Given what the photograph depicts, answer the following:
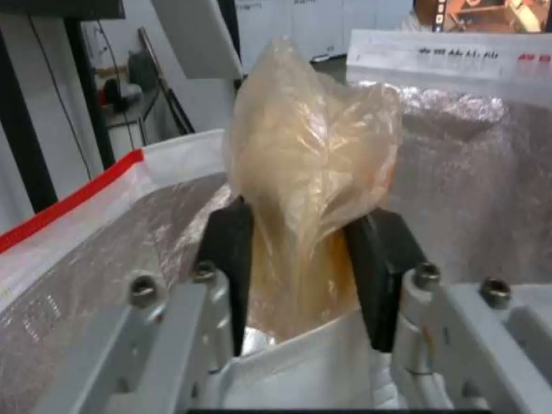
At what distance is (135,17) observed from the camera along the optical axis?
2.411 metres

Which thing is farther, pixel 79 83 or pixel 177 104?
pixel 177 104

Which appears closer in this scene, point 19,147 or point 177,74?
point 19,147

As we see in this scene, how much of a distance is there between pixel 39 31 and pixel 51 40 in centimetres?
6.2

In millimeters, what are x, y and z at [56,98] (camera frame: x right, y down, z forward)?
(-713, -264, 994)

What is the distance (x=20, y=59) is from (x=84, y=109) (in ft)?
1.142

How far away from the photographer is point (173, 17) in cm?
157.4

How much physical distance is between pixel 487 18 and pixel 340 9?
5.886ft

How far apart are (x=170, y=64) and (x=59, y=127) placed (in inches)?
68.93

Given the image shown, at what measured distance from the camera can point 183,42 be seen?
1.668 metres

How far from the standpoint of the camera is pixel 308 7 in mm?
2598

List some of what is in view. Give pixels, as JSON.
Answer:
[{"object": "red-and-white takeout bag", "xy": [71, 237]}]

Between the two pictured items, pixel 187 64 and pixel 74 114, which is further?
pixel 187 64

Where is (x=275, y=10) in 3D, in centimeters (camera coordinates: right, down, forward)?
(-0.6, -122.3, 254.7)

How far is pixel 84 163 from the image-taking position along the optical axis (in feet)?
3.738

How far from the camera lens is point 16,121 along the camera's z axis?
25.39 inches

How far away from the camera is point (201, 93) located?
2.720 m

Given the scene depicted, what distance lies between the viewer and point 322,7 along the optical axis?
262.5 centimetres
